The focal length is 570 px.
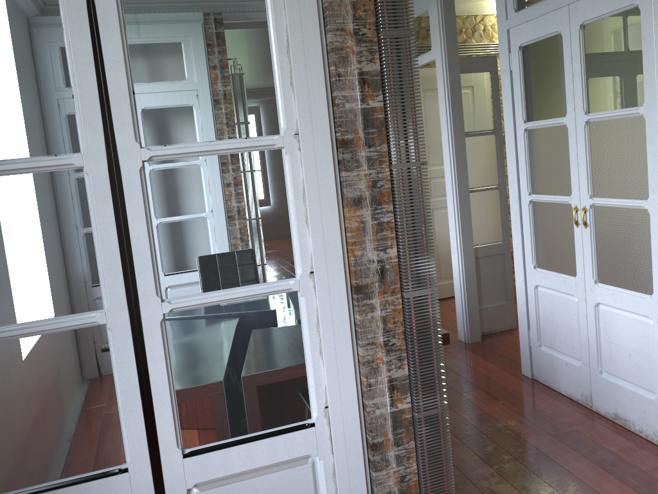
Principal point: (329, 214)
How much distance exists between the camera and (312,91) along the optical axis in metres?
1.67

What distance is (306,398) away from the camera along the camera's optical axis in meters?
1.76

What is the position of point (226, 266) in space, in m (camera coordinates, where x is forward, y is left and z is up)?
(1.66, 0.30, -0.15)

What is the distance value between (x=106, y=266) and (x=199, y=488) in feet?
2.35

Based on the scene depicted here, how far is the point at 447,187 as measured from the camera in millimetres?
4354

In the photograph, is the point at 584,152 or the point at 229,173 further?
the point at 584,152

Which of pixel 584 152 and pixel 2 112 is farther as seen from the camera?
pixel 584 152

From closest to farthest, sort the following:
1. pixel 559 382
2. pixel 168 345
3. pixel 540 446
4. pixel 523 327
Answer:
pixel 168 345 → pixel 540 446 → pixel 559 382 → pixel 523 327

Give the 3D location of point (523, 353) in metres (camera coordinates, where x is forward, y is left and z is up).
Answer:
(3.68, -1.26, -0.89)

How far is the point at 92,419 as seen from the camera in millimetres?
1581

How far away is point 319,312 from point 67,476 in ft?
2.71

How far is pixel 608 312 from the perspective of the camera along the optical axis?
9.66 feet

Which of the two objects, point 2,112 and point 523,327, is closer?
point 2,112

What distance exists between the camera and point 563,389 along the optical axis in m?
3.36

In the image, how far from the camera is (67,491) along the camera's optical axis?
156cm

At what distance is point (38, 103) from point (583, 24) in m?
2.54

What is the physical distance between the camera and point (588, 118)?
2.89 metres

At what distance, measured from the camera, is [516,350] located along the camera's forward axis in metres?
4.14

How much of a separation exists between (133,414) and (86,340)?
9.7 inches

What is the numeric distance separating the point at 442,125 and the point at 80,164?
3.22 m

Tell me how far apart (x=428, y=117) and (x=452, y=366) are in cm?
255

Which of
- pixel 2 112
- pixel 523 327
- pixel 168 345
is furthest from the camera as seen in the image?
pixel 523 327

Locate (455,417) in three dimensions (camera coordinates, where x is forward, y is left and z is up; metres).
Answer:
(3.23, -0.72, -1.15)
